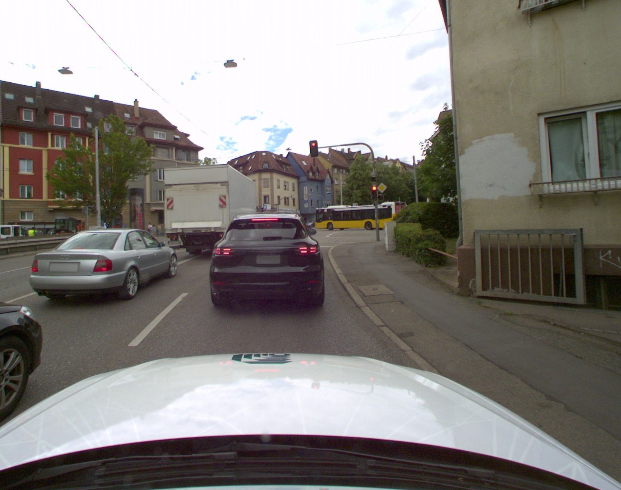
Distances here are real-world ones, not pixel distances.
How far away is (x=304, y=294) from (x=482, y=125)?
167 inches

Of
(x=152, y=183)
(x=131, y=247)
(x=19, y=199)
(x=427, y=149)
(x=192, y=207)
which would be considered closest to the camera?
(x=131, y=247)

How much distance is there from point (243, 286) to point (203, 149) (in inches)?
2176

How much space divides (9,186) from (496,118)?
50.4 m

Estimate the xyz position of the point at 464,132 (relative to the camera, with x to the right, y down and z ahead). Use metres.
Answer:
(2.64, -1.99, 6.70)

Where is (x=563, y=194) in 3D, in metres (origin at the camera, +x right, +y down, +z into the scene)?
(3.85, -0.81, 6.22)

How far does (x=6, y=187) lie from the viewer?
122 ft

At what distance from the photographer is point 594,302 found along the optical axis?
20.8ft

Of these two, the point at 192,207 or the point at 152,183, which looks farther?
the point at 152,183

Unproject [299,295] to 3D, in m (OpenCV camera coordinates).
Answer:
(-0.23, 0.78, 5.75)

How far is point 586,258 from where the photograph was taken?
6088 millimetres

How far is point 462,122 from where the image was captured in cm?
674

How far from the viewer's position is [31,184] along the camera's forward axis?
3919 cm

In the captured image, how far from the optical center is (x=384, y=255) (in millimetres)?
12232

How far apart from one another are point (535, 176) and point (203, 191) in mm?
10077

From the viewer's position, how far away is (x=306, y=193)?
63.7m

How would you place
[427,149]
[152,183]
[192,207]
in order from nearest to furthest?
1. [192,207]
2. [427,149]
3. [152,183]

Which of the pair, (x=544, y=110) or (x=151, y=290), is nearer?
(x=544, y=110)

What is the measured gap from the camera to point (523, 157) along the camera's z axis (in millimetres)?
6391

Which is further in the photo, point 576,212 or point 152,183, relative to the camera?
point 152,183

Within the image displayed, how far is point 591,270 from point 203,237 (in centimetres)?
1119

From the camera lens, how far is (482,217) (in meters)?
6.70

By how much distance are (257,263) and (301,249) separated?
742mm
